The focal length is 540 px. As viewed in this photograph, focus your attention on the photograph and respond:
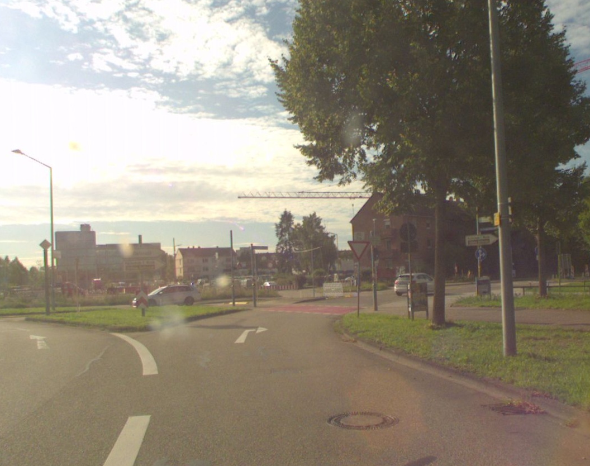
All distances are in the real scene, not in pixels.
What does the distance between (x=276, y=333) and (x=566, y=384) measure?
10.3m

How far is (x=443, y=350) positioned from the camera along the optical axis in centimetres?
940

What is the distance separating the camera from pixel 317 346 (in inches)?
478

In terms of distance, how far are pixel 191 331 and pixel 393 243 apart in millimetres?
60201

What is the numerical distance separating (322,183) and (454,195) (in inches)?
177

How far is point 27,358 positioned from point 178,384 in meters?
5.29

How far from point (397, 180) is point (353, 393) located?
11.0 metres

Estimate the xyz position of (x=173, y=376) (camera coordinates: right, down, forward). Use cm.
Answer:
(-198, 233, 878)

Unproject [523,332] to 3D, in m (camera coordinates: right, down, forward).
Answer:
(5.20, 2.23, 12.01)

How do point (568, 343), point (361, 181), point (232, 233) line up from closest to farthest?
point (568, 343), point (361, 181), point (232, 233)

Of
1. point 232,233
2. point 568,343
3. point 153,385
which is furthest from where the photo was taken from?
point 232,233

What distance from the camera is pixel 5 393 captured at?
787 cm

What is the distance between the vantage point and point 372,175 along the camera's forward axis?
17195 millimetres

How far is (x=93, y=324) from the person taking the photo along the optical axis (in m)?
20.6

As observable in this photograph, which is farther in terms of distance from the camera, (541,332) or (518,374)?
(541,332)

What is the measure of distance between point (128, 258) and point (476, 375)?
17.9 metres

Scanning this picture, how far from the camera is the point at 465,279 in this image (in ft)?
211

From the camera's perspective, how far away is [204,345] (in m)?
13.1

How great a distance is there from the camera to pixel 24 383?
8.52 metres

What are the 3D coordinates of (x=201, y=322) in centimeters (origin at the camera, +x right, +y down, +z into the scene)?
(-364, 349, 2121)

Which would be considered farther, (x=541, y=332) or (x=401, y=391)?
(x=541, y=332)

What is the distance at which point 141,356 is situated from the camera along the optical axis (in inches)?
450

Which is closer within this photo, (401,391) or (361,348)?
(401,391)
